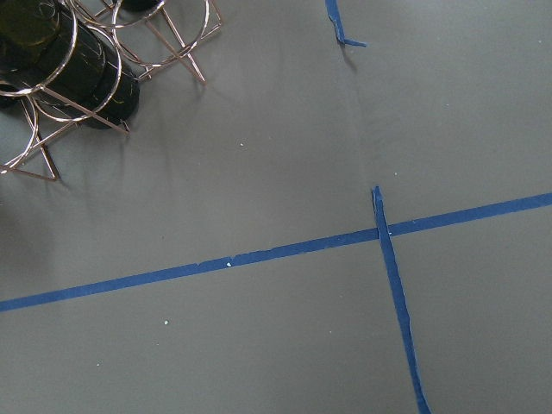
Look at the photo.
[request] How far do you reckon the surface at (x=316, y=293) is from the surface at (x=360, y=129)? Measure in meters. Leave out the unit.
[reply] 0.147
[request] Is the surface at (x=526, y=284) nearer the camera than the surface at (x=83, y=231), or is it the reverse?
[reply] surface at (x=526, y=284)
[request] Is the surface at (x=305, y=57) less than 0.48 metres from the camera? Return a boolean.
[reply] True
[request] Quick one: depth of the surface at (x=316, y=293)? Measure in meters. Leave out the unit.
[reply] 0.342
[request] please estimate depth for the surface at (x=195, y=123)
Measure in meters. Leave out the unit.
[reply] 0.377
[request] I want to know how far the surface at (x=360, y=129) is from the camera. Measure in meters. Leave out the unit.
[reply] 0.351
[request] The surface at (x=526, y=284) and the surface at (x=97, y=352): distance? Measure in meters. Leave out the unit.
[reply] 0.374
